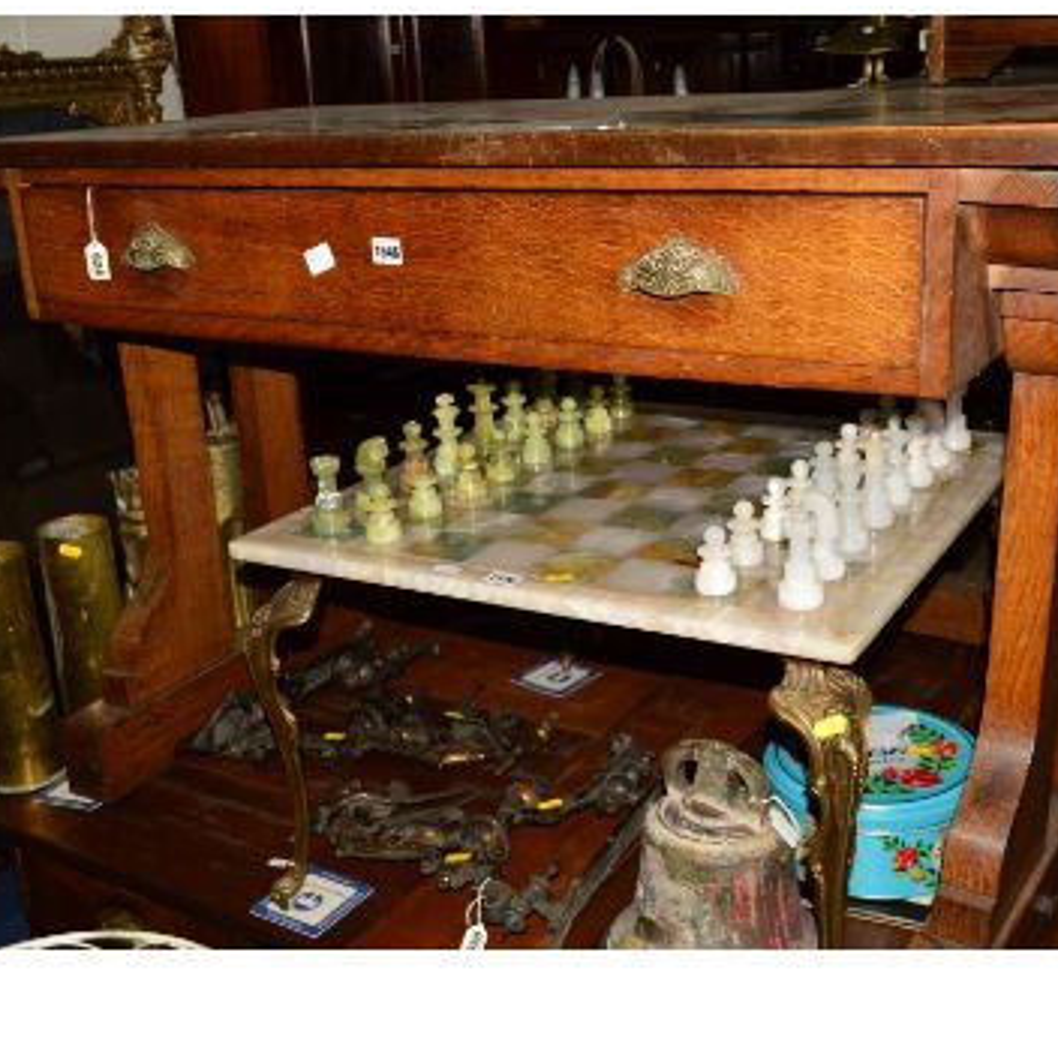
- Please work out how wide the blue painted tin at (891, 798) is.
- Around 0.19 metres.
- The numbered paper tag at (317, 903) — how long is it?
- Around 0.11 metres.
